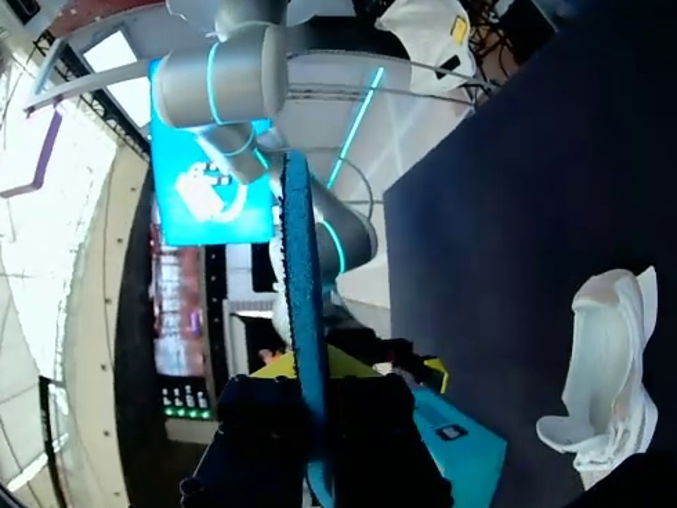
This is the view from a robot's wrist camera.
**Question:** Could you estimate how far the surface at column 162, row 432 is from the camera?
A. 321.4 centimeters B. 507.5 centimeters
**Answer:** B.

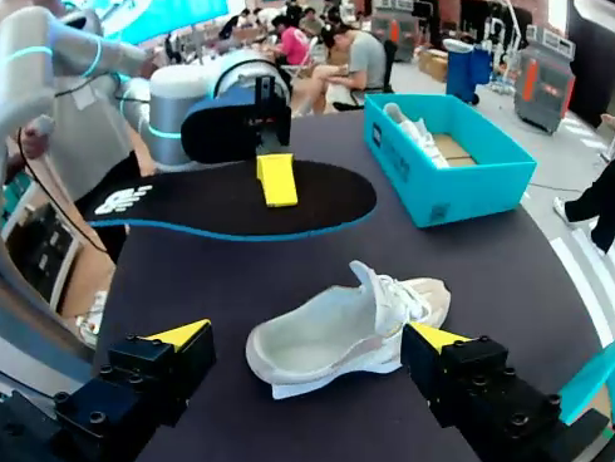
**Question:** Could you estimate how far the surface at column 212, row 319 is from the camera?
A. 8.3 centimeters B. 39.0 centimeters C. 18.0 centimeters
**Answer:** B.

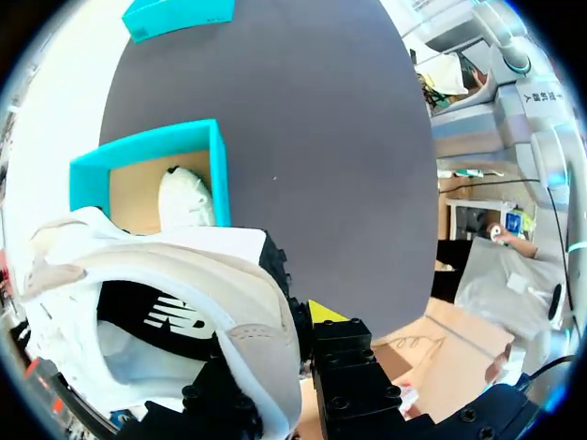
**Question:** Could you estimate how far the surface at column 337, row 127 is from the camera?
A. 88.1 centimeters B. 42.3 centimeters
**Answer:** B.

